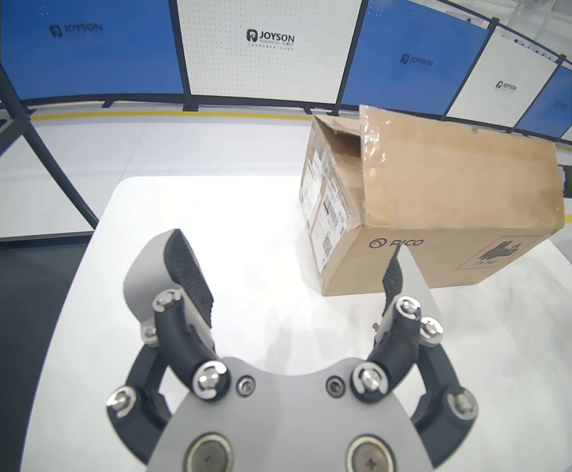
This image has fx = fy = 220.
1. Which one is closer to the lens, the spot at pixel (498, 130) or the spot at pixel (414, 58), in this image?
The spot at pixel (414, 58) is nearer the lens.
2. What is the depth value of the spot at pixel (201, 240)? Give it in metres.
Somewhere near 0.36 metres.
3. Let me know the depth of the spot at pixel (294, 90). Give it in metres.
Roughly 2.06 metres from the viewpoint.
4. What distance separates the spot at pixel (300, 101) from the camera? Give it in metres.
Roughly 2.16 metres from the viewpoint.
5. The spot at pixel (176, 67) nearer to the lens than the spot at pixel (421, 78)?
yes
